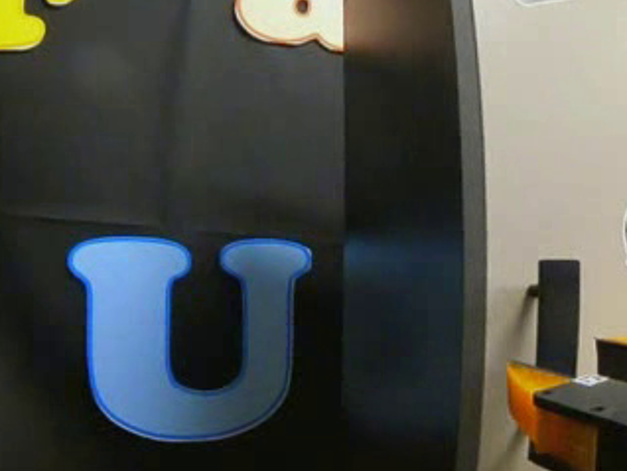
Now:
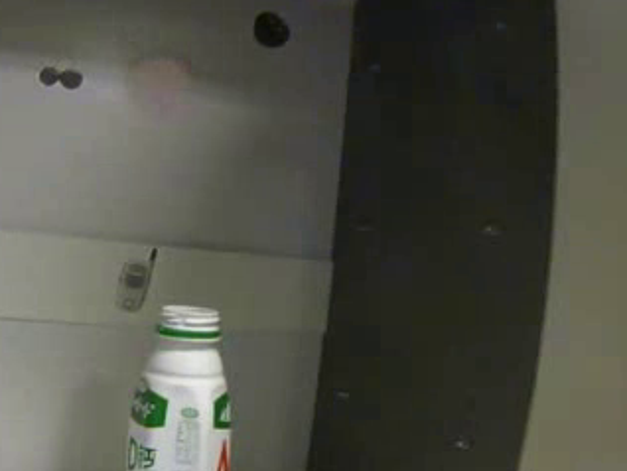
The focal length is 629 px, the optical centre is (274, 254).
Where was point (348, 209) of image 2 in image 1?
out of view
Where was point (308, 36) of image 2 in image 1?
hidden
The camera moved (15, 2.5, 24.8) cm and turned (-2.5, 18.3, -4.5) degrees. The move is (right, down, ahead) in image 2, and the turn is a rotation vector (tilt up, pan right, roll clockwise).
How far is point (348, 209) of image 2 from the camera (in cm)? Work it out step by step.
Same point in image 1: out of view, so can't triangulate
Estimated depth ≈ 56.7 cm
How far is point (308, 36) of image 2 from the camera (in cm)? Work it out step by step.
Same point in image 1: hidden, so can't triangulate
Estimated depth ≈ 57.4 cm
